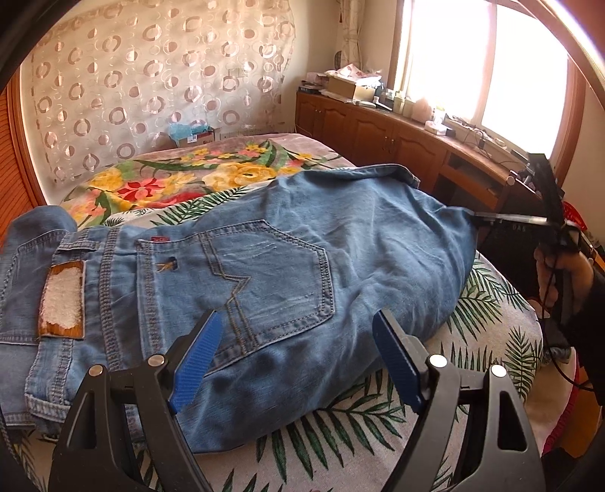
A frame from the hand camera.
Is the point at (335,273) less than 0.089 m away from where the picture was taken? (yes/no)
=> No
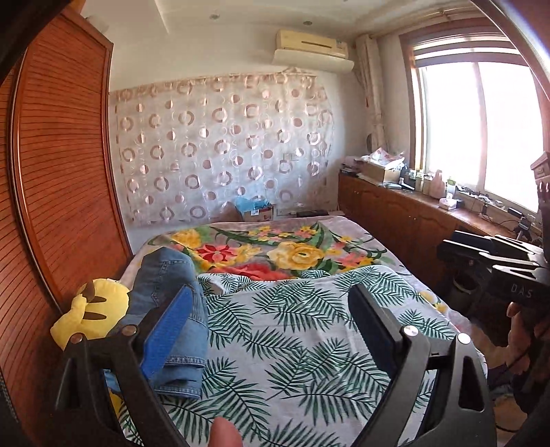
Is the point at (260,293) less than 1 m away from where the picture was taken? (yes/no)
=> Yes
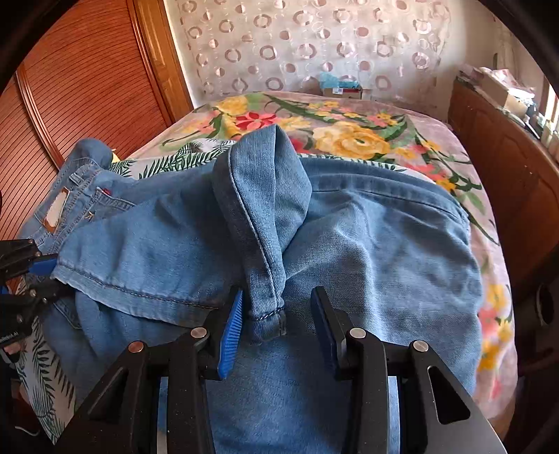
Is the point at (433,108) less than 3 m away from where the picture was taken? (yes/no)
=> Yes
